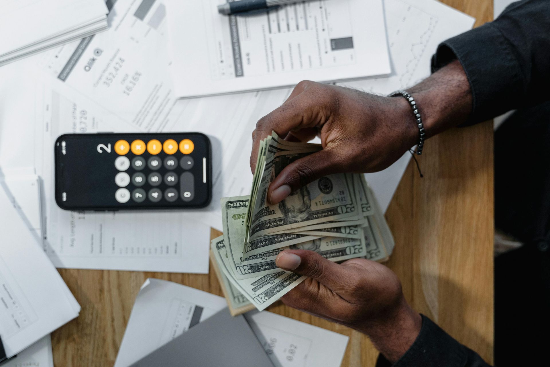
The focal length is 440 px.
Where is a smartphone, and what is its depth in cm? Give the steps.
Location: (133, 171)
Opposite edges: (55, 172), (211, 170)
Apparent size = √((211 - 55)² + (172 - 170)²) = 156 px
Real size ≈ 14.3 cm
Distance from the camera = focal length × real size / apparent size = 440 × 14.3 / 156 = 40.3 cm
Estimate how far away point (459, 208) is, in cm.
42.4
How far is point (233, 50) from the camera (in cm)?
42.3
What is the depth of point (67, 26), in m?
0.411
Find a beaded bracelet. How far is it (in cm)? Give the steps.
Location: (416, 116)
Opposite edges: (403, 90), (421, 153)
Apparent size = √((421 - 403)² + (153 - 90)²) = 66 px
Real size ≈ 5.7 cm
Distance from the camera = focal length × real size / apparent size = 440 × 5.7 / 66 = 38.0 cm
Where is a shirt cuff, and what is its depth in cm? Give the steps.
Location: (484, 69)
Opposite edges: (463, 33), (508, 110)
Apparent size = √((508 - 463)² + (110 - 33)²) = 89 px
Real size ≈ 7.8 cm
Distance from the camera = focal length × real size / apparent size = 440 × 7.8 / 89 = 38.6 cm
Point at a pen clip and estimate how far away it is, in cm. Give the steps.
Location: (257, 11)
Opposite edges: (230, 14), (280, 7)
Apparent size = √((280 - 230)² + (14 - 7)²) = 50 px
Real size ≈ 4.8 cm
Distance from the camera = focal length × real size / apparent size = 440 × 4.8 / 50 = 42.2 cm
